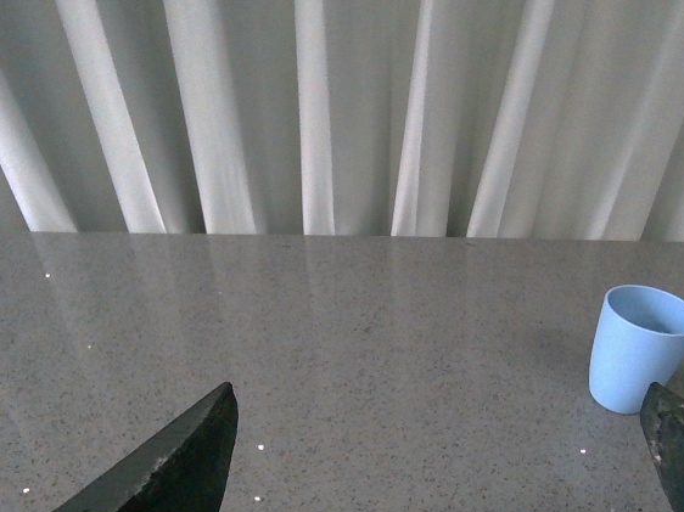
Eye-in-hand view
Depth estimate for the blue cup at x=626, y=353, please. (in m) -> 0.402 metres.
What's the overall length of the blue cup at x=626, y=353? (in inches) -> 4.6 inches.
